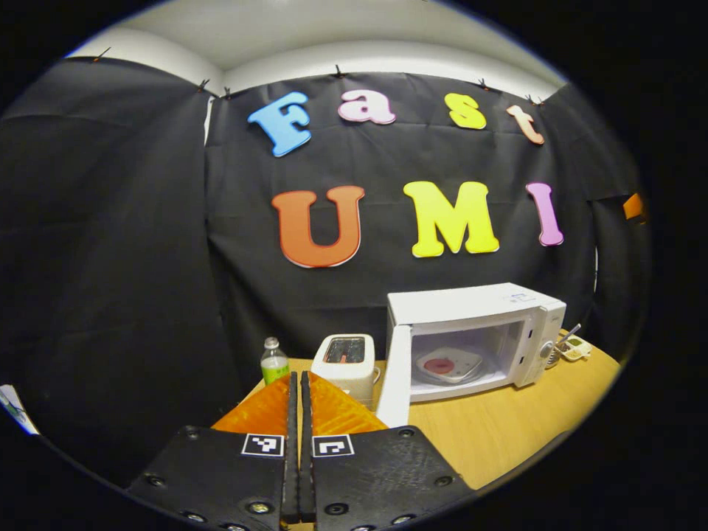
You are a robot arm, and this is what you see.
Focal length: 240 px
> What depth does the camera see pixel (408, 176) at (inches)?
about 28.6 inches
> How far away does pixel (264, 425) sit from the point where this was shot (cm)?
about 7.1 centimetres
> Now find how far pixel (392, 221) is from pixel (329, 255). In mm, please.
about 233 millimetres
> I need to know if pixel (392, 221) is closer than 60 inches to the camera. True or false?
true
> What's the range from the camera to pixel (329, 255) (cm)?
about 71.2 centimetres
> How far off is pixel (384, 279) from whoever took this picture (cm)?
about 72.2 centimetres
